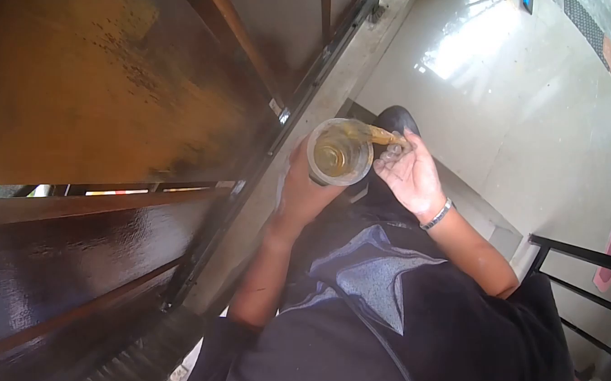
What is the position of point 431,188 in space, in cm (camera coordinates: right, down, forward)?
(18.4, -0.1, 37.7)

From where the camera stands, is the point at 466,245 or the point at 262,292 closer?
the point at 466,245

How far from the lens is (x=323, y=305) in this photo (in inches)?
11.27

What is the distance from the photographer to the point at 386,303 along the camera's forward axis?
26.7cm

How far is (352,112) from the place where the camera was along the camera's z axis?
102.8cm

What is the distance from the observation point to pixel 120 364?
38.4 centimetres

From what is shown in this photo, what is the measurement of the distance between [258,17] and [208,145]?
1.014 feet

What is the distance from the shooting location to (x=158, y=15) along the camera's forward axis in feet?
0.408

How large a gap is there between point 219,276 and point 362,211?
0.418 meters

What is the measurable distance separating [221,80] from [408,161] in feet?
1.008

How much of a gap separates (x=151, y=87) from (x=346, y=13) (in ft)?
1.526

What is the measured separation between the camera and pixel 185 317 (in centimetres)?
65.8

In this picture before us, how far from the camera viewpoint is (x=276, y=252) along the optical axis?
406 mm

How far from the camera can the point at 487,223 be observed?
4.060ft

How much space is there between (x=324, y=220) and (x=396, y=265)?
0.275 m

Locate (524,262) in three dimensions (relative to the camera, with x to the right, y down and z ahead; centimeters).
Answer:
(98.9, 33.5, 92.9)

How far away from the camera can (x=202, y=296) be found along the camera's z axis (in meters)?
0.707

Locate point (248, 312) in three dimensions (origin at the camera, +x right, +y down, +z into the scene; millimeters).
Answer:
(-88, 200, 416)

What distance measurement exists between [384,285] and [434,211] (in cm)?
15.6
